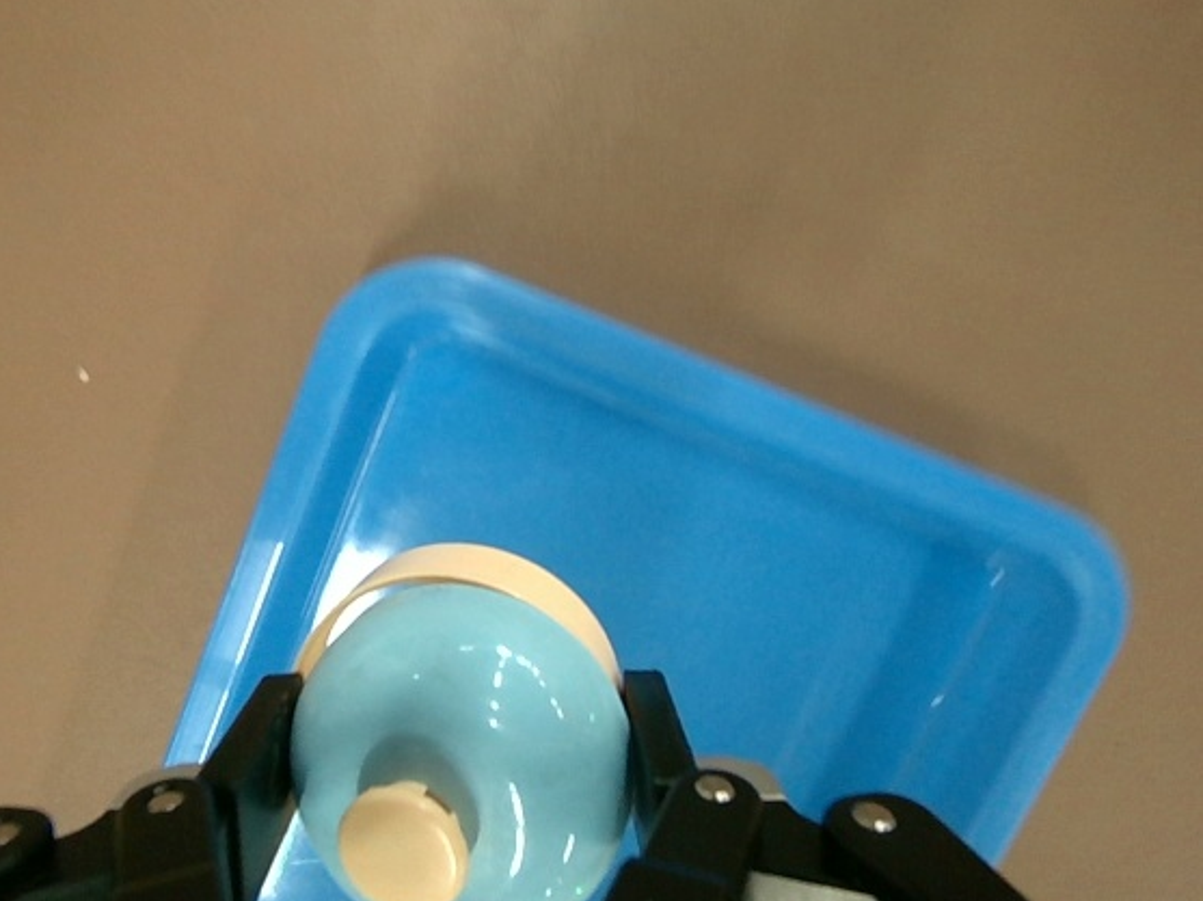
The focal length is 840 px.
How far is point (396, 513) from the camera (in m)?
0.28
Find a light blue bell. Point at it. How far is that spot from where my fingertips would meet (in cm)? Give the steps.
Where the fingertips would meet: pixel (461, 707), depth ≈ 16.4 cm
Light blue bell: pixel (493, 714), depth ≈ 12.1 cm
Forward = object depth - fingertip depth = 12.1 - 16.4 = -4.3 cm
Right of the fingertips ≈ 0.7 cm
Down from the fingertips ≈ -1.4 cm
Straight-line distance = √(forward² + right² + down²) = √((-4.3)² + 0.7² + (-1.4)²) = 4.6 cm
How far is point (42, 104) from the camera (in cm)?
25.5
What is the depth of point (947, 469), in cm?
24.7
